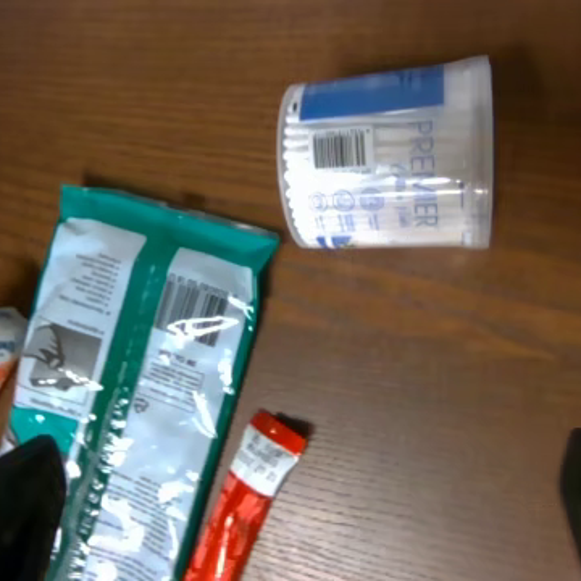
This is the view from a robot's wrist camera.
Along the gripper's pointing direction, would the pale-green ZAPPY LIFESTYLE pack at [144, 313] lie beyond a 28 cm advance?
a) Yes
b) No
b
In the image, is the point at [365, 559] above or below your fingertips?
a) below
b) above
a
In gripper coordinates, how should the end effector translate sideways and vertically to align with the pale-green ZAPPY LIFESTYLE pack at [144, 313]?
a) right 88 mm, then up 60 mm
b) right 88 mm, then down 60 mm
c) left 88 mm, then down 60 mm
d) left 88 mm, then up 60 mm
c
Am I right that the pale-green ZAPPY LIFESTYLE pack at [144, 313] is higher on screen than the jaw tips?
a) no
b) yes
b
